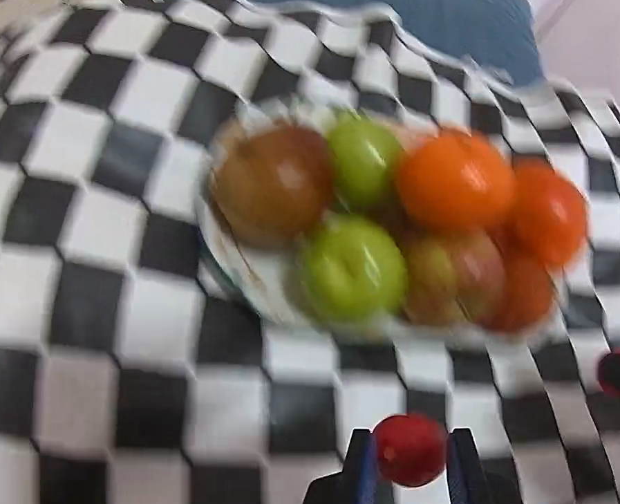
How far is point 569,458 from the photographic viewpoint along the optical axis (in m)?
0.221

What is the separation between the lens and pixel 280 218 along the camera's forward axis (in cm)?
21.1

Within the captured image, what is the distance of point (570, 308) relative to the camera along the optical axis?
11.81 inches

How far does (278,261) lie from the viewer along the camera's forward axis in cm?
23.4

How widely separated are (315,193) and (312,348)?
8.3cm

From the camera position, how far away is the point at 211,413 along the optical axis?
0.642 feet

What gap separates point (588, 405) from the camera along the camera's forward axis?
9.82 inches

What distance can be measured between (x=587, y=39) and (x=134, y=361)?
2.110 metres

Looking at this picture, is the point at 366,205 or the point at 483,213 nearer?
the point at 483,213

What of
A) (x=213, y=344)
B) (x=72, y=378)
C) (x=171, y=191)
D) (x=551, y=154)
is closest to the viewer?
(x=72, y=378)

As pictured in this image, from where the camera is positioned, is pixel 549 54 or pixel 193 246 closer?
pixel 193 246

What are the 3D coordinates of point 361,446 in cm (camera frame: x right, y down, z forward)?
(1.2, 5.1, 10.3)

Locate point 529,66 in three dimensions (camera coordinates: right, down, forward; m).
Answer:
(0.560, -0.545, 0.983)

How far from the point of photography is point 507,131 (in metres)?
0.350

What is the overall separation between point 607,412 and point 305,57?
355 millimetres

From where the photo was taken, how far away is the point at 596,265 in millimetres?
314

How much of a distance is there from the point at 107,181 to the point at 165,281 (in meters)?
0.066

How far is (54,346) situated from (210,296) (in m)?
0.087

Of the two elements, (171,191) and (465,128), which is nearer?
(171,191)

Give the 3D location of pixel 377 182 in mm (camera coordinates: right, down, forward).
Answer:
(38, -41, 243)

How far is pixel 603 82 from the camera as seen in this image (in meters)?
1.651

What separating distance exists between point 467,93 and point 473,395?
0.878ft

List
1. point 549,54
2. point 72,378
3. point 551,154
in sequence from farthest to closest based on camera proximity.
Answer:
point 549,54 > point 551,154 > point 72,378
